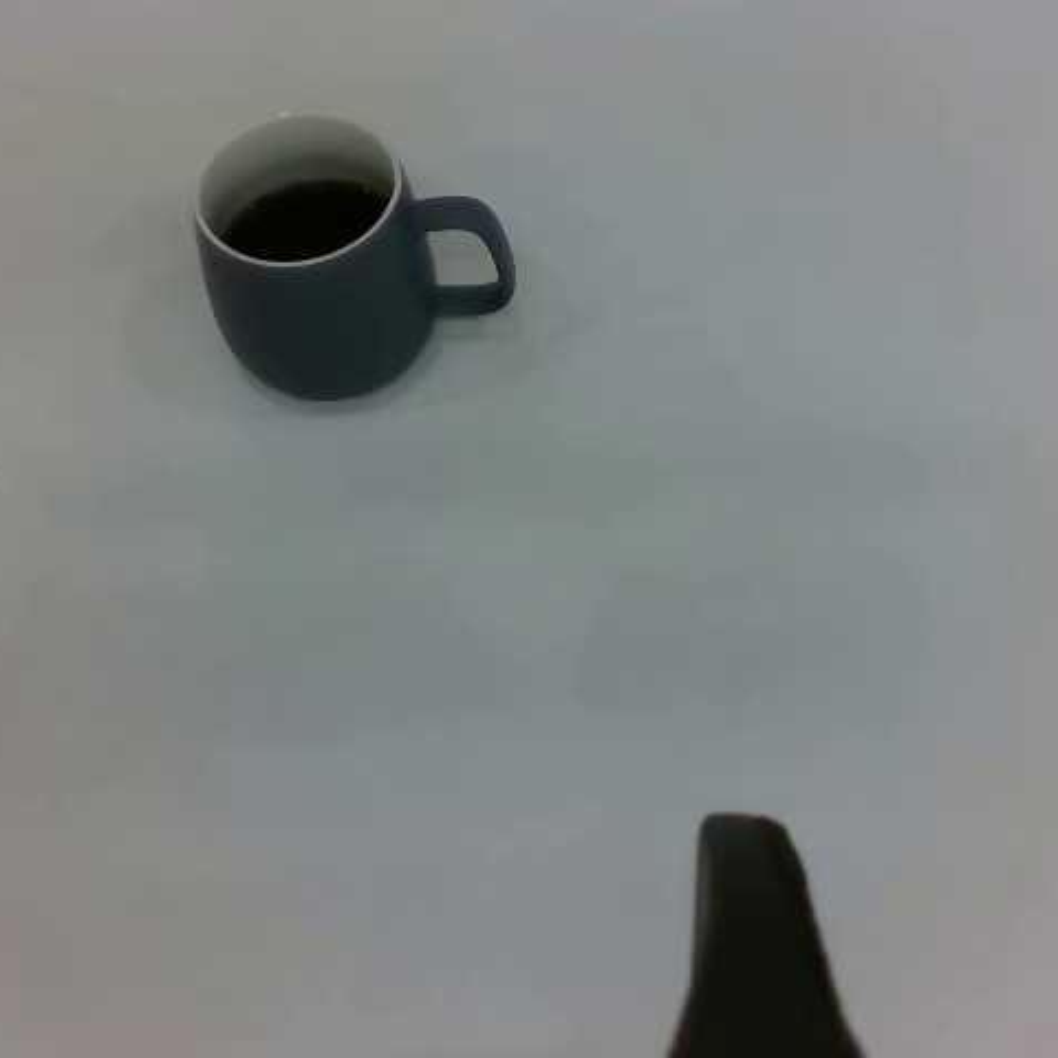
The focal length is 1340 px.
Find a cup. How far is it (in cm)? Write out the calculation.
Position in the image: (325, 329)
Edge pixels: (258, 125), (414, 358)
Size in the image = √((414 - 258)² + (358 - 125)²) = 280 px
Physical size ≈ 11.5 cm
Distance = focal length · physical size / size in the image = 1340 · 11.5 / 280 = 55.0 cm
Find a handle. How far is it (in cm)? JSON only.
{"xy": [437, 214], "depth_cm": 55.2}
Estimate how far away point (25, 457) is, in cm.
57.5
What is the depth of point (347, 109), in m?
0.68
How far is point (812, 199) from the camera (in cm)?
64.0
